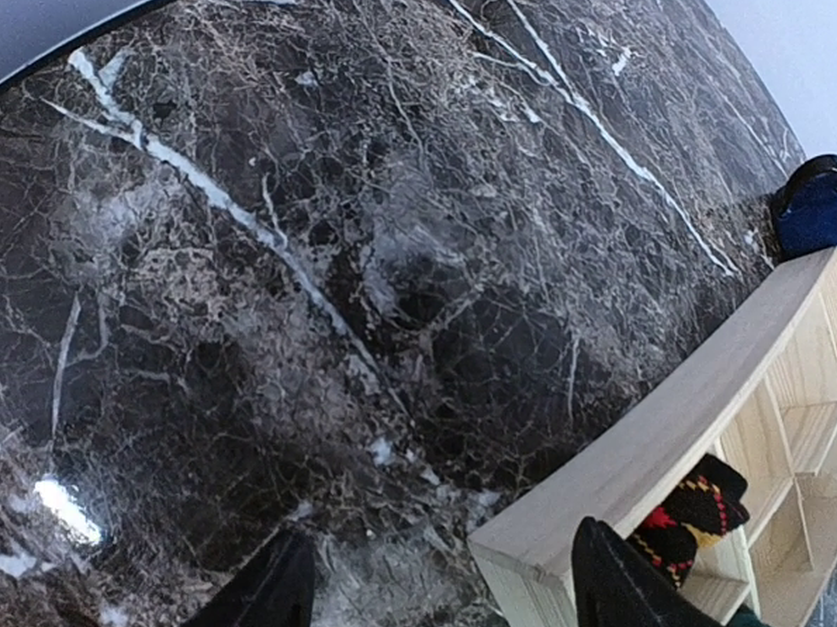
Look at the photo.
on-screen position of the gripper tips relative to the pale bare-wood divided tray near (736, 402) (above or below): Below.
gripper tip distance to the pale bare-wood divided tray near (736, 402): 12.9 centimetres.
